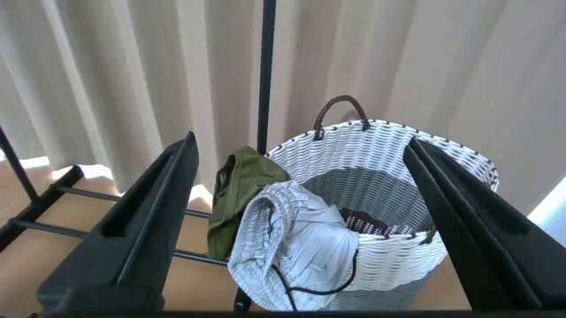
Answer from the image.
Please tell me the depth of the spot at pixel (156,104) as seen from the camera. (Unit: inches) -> about 33.3 in
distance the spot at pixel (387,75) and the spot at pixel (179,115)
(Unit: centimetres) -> about 58.3 cm
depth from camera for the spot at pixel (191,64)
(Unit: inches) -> about 29.3 in
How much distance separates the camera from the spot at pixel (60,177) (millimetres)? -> about 961 mm
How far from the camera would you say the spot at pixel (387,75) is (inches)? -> about 28.0 in
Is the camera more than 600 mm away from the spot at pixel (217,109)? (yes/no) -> yes
